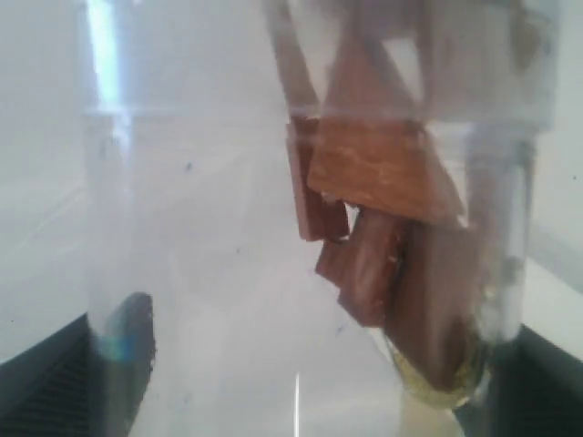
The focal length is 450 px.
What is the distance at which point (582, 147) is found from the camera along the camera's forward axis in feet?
0.864

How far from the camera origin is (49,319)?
0.375 meters

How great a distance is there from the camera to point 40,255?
0.382 m

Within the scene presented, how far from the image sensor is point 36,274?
379 millimetres

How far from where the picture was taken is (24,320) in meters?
0.369

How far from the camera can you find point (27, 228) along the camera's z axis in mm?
381

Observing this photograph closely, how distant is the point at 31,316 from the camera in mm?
372

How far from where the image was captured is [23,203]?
382mm

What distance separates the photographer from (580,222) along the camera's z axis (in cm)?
28.9
